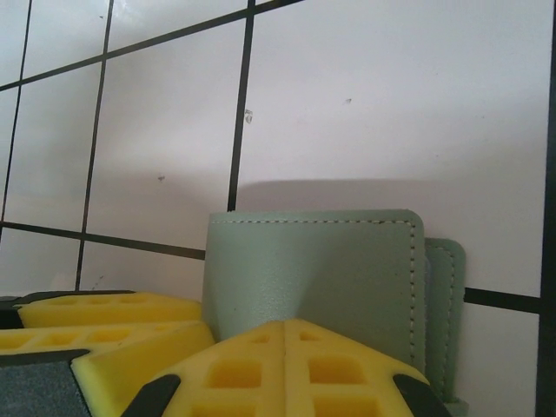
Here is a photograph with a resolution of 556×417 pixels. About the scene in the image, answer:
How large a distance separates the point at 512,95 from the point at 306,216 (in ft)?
0.208

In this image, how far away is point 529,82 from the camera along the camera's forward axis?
3.47 inches

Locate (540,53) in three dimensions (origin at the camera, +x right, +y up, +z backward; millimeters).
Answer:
(68, 41, -88)

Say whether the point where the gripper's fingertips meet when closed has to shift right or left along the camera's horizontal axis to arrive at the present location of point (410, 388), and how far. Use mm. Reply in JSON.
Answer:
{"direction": "right", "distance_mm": 21}

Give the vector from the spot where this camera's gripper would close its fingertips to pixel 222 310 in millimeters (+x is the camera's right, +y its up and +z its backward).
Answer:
(-20, 3, -17)

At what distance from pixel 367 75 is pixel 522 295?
77 millimetres

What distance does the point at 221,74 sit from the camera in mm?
143

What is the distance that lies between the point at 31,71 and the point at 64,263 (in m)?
0.141

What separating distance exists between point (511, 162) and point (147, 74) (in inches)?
6.24

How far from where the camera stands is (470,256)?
0.300 ft

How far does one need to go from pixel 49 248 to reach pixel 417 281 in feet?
0.677

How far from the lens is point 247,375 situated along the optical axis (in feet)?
0.235

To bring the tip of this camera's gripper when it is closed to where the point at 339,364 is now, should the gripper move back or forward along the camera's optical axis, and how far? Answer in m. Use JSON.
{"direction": "back", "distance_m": 0.023}

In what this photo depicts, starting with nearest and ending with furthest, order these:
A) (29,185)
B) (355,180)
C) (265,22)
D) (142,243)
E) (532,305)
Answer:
1. (532,305)
2. (355,180)
3. (265,22)
4. (142,243)
5. (29,185)

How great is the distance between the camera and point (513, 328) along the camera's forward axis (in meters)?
0.085

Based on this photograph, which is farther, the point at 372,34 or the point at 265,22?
the point at 265,22

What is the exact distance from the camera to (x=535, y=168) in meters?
0.086

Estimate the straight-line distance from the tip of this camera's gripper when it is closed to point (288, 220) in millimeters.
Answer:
33

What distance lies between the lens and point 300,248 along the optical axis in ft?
0.320

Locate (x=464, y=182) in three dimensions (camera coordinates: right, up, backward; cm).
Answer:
(5.1, 0.8, -9.4)

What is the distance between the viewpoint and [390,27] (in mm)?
108

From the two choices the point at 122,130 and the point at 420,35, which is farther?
the point at 122,130

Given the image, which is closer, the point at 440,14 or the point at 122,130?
the point at 440,14

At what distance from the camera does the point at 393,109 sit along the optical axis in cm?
10.6

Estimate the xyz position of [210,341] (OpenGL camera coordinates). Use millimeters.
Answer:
(-20, -39, -104)

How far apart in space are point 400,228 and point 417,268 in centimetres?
1.0

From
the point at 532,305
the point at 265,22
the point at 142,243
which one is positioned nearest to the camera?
the point at 532,305
